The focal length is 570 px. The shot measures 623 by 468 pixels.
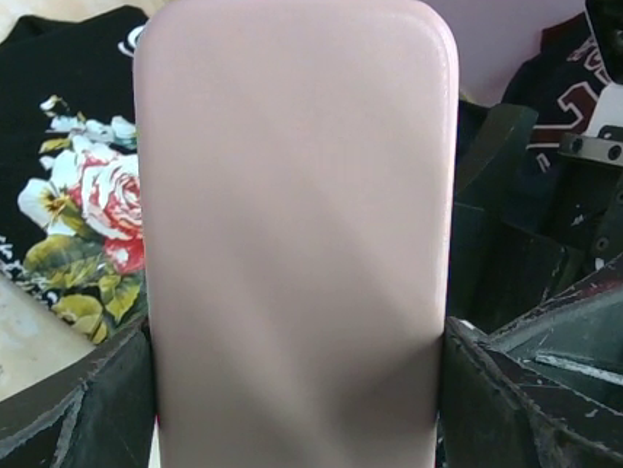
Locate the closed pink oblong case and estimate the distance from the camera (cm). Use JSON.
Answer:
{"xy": [300, 245], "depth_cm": 12.2}

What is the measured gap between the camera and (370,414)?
12.7 cm

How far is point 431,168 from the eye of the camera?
12.0cm

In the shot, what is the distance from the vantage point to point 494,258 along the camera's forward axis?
10.00 inches

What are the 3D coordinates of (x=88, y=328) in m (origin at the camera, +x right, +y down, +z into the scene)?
(-0.133, 0.056, 0.332)

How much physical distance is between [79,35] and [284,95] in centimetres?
36.0

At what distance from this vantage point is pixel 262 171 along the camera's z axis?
11.8cm

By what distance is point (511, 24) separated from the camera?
68.6 cm

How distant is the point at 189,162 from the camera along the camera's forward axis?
0.118 m

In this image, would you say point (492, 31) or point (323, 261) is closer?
point (323, 261)

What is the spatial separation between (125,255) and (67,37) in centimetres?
17.4

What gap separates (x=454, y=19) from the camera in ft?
2.374

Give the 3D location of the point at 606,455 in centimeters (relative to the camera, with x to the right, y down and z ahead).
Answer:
(3.4, 2.6, 6.5)

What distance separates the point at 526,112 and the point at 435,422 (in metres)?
0.163

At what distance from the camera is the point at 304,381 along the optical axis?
0.126 metres

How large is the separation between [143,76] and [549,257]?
0.582ft

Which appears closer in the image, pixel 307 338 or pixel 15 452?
pixel 15 452

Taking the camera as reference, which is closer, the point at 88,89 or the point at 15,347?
the point at 15,347
